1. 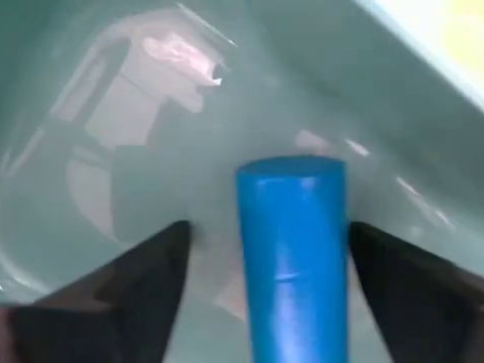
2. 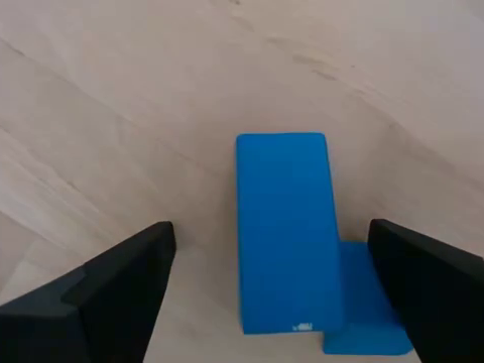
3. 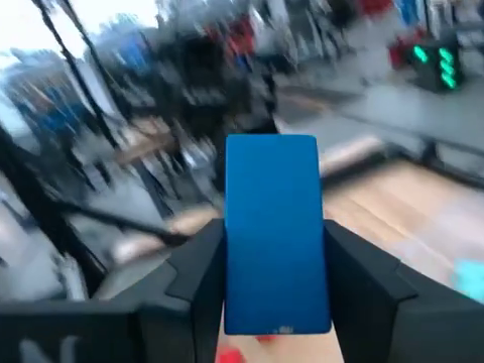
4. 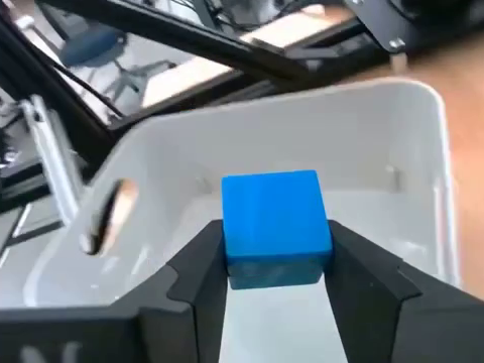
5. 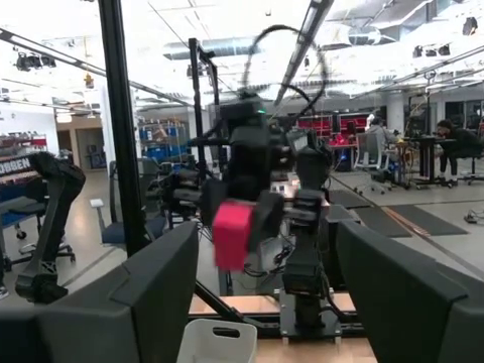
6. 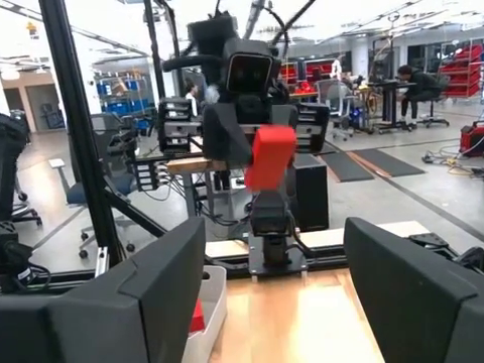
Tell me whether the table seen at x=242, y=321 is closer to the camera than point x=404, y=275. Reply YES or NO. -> NO.
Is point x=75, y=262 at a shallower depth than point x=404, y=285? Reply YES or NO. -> NO.
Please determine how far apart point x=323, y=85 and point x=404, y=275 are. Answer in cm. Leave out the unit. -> 564.7
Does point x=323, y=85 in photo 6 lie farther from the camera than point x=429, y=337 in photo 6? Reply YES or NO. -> YES.
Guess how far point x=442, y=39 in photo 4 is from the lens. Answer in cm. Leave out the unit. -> 26.0
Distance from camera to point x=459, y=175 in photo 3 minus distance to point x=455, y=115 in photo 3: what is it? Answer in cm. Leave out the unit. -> -207.6
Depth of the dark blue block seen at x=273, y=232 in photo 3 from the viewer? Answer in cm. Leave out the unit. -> 9.0
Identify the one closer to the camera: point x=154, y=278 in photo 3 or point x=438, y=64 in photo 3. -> point x=154, y=278 in photo 3
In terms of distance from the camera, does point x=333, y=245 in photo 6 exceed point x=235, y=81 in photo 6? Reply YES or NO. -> YES.
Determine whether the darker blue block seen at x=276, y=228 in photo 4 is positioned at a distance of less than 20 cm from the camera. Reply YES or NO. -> YES.
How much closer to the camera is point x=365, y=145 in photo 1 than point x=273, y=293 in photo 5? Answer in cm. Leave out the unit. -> 74.7
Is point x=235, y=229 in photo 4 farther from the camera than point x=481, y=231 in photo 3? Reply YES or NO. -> NO.
